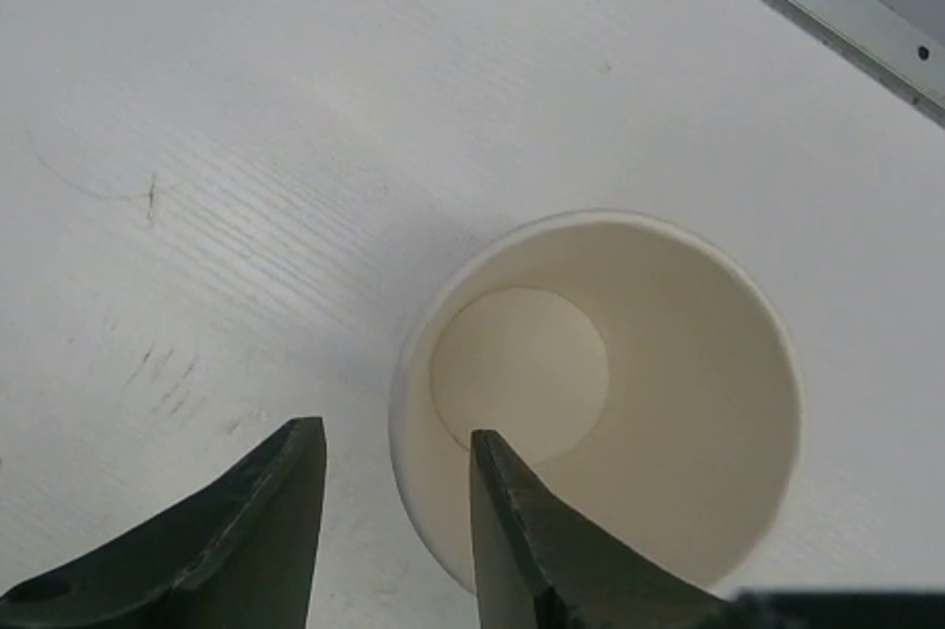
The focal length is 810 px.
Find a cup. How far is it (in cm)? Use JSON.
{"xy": [600, 338], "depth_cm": 29.6}
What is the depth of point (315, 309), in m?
0.309
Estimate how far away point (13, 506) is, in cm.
30.8
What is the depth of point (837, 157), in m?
0.315
